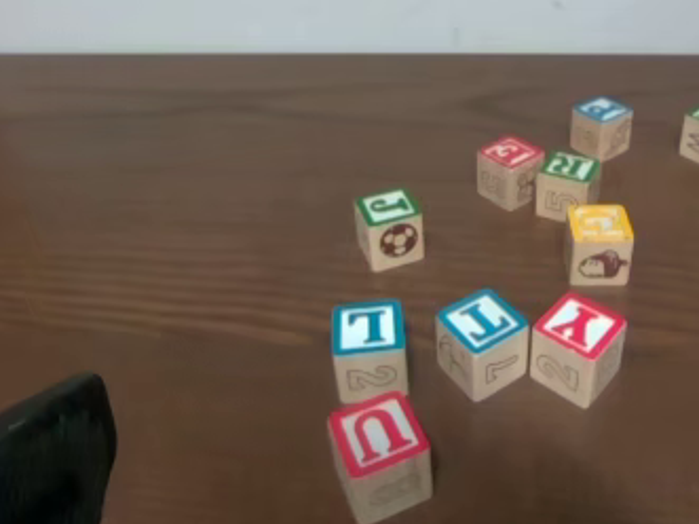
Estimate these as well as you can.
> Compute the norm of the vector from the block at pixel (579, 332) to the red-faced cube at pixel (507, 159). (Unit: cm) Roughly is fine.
approx 14 centimetres
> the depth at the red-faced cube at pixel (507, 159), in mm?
About 404 millimetres.
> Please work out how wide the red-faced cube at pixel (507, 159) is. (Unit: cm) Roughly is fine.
Just about 4 centimetres.
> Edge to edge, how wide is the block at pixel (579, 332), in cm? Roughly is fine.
Roughly 4 centimetres.
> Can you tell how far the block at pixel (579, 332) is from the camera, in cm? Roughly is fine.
The camera is 29 centimetres from the block at pixel (579, 332).
